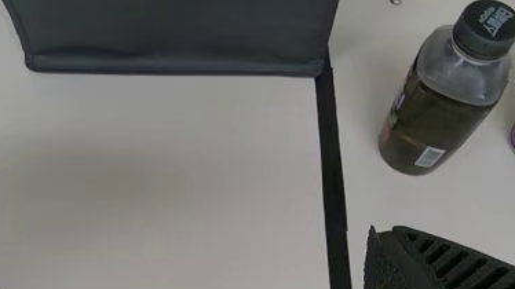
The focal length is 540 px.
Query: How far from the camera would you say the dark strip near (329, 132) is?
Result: Approximately 517 millimetres.
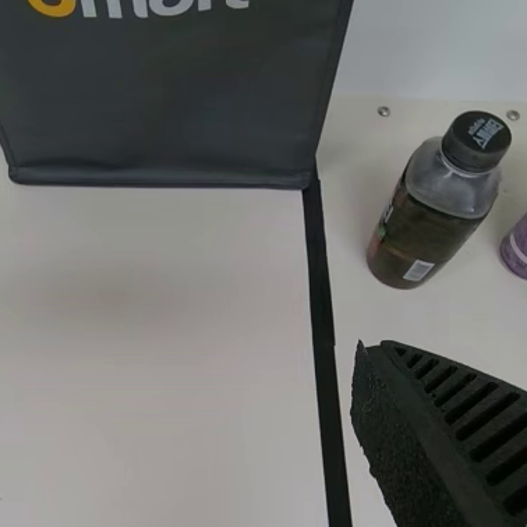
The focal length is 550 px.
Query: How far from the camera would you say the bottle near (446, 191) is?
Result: Approximately 383 millimetres.
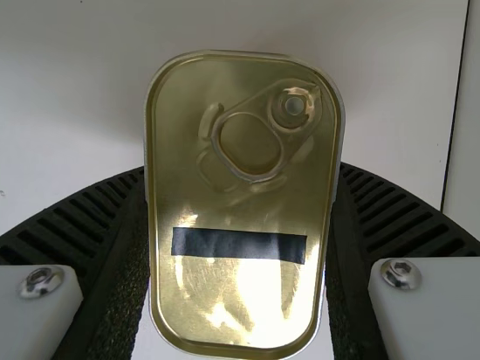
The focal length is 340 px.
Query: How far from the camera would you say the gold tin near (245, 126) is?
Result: Approximately 92 millimetres.
